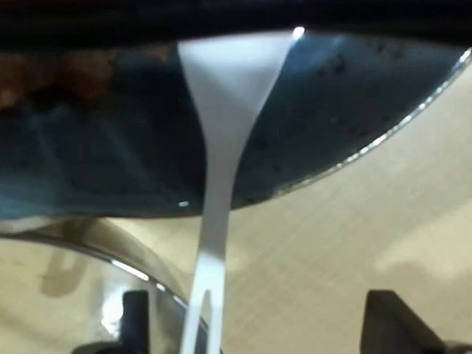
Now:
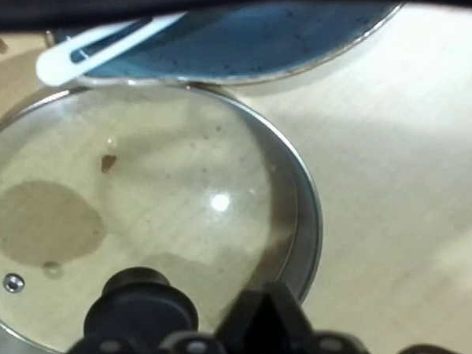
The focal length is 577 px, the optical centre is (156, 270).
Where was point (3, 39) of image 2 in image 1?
out of view
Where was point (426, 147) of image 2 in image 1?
[411, 259]
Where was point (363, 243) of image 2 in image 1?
out of view
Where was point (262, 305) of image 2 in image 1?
on the gripper
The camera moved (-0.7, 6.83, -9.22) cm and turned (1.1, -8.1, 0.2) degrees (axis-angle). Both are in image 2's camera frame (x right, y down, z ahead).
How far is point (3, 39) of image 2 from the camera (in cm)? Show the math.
Same point in image 1: out of view, so can't triangulate
Estimated depth ≈ 26.5 cm
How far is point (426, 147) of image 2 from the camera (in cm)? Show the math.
Same point in image 1: (411, 259)
Lens distortion: small
With the camera's turn undone = (411, 259) rotated by (-1.1, 8.1, -0.2) degrees = (516, 269)
Parallax in y = 269 − 147 = 122 px
Pixels from centre = 269 − 270 = -1 px
Depth = (focal length × move down − pixels from centre × move ahead) ÷ parallax = (577 × 6.83 − (-1) × (-9.22)) ÷ 122 = (3940.91 − 9.22) ÷ 122 = 3931.69 ÷ 122 = 32.2 cm
